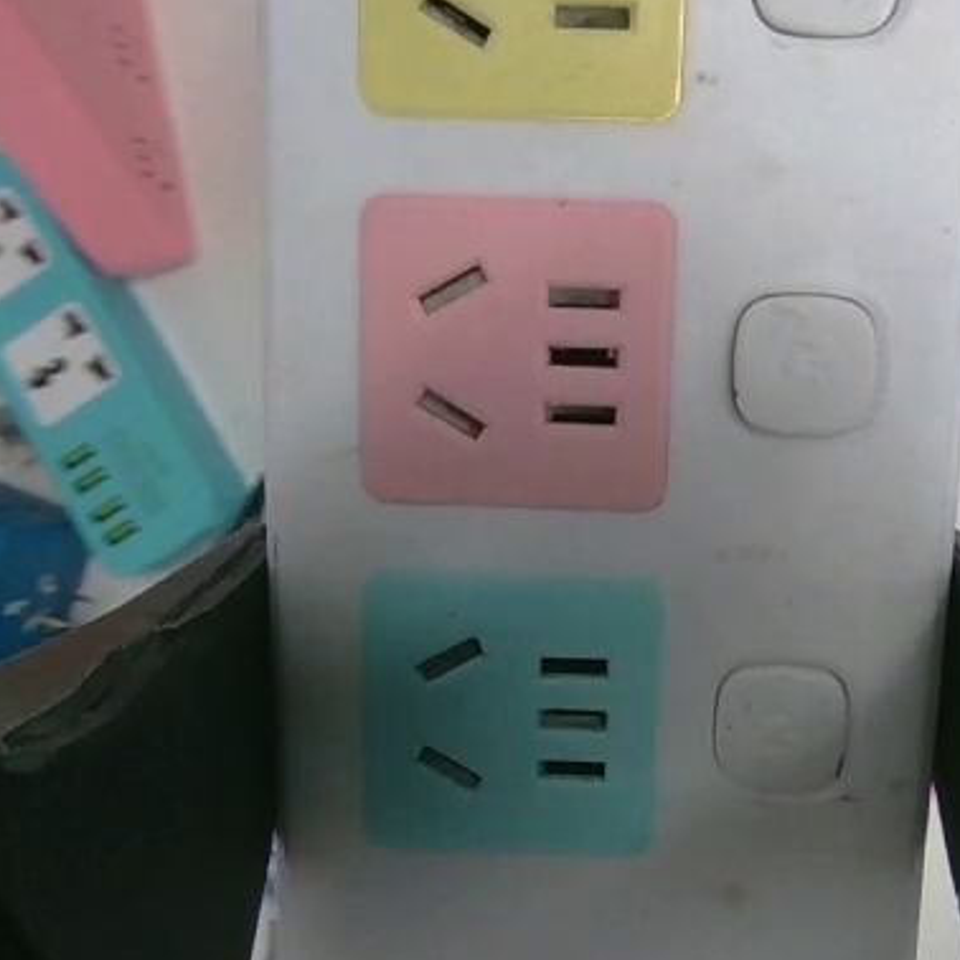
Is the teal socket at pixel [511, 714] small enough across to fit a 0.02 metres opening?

No.

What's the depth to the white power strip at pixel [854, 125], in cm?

It's about 12.0 centimetres away.

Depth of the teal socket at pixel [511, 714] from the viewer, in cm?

It's 13.1 centimetres away.

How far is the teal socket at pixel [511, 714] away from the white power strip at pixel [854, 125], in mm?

Close to 78 millimetres.

